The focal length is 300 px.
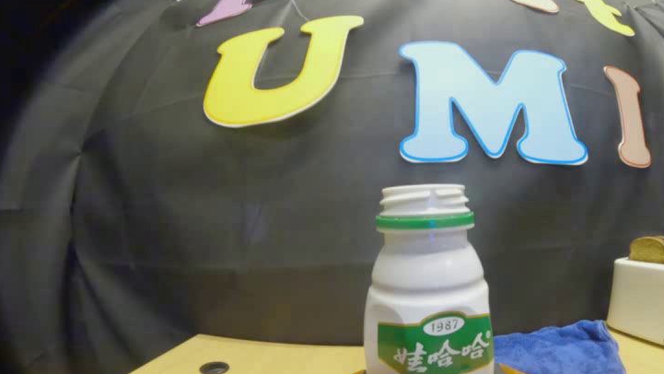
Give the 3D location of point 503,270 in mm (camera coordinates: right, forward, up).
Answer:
(301, 445, -165)

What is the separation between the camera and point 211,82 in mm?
582

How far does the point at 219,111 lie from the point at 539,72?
0.661 m

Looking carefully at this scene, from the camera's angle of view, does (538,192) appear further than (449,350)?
Yes

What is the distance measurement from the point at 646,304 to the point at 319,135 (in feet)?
2.375

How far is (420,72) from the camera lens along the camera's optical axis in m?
0.516

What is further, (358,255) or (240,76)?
(240,76)

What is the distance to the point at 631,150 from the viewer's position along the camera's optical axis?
17.10 inches

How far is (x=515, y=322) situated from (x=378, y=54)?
659 mm

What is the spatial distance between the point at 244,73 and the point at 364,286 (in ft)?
1.770

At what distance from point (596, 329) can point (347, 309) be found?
0.447m

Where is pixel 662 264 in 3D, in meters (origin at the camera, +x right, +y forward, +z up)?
(0.577, 0.260, -0.126)

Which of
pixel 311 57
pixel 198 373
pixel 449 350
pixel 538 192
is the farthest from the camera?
pixel 311 57

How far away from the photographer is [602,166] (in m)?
0.441

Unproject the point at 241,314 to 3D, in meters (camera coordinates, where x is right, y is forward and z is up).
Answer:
(-0.194, 0.517, -0.261)

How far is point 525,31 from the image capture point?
0.512 m

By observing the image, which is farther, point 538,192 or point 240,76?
point 240,76

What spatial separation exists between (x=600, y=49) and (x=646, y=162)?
1.295 ft

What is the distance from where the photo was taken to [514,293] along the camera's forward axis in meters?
0.436

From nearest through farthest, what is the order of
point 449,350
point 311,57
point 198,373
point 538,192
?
point 449,350 → point 198,373 → point 538,192 → point 311,57

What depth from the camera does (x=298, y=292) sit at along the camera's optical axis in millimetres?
500

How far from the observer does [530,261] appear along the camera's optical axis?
439mm

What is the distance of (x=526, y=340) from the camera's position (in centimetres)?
35.0
